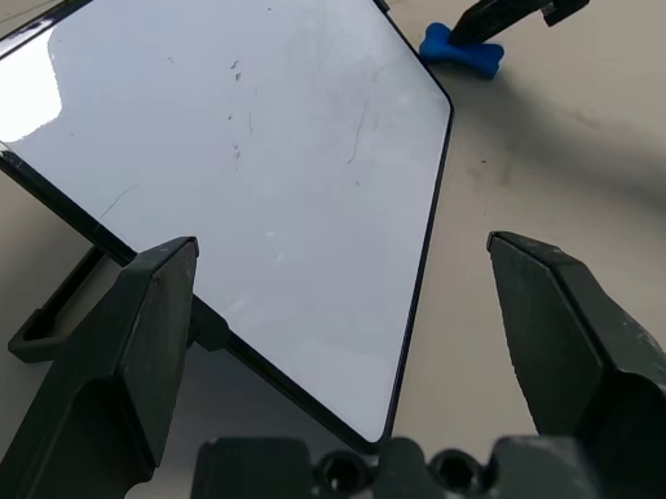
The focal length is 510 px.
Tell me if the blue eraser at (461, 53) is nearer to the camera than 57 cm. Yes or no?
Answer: yes
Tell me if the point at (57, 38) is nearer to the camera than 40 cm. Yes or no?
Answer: yes
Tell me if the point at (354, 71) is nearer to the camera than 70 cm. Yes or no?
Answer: yes
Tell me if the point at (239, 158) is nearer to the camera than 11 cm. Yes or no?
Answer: no
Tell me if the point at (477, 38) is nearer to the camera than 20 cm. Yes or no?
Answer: no
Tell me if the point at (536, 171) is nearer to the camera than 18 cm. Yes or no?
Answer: no
